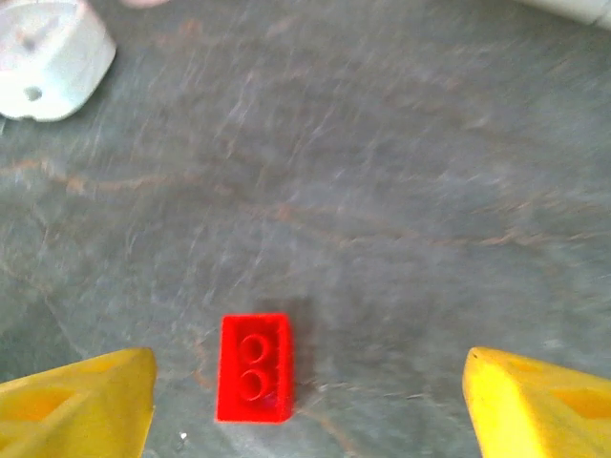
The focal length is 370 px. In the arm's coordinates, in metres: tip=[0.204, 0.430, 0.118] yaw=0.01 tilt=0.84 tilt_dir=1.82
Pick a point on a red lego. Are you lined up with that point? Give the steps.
Red lego: pixel (254, 368)
Spot straight below the gripper: (361, 365)
Error right in the image ≈ -0.048 m
Error up in the image ≈ -0.002 m
Image right, in the arm's axes = (cos(yaw), sin(yaw)) = (cos(0.01), sin(0.01)) = (1.000, 0.010)
Image up, in the arm's axes = (-sin(yaw), cos(yaw)) = (-0.010, 1.000)
Move = error right * image right + error up * image up = -0.048 * (1.000, 0.010) + (-0.002) * (-0.010, 1.000) = (-0.048, -0.002) m
Goal = tip + move = (0.204, 0.430) + (-0.048, -0.002) = (0.156, 0.428) m
Length of the move = sqrt((-0.048)^2 + (-0.002)^2) = 0.048 m
Lined up (within 0.02 m)? 0.048 >= 0.02, so no
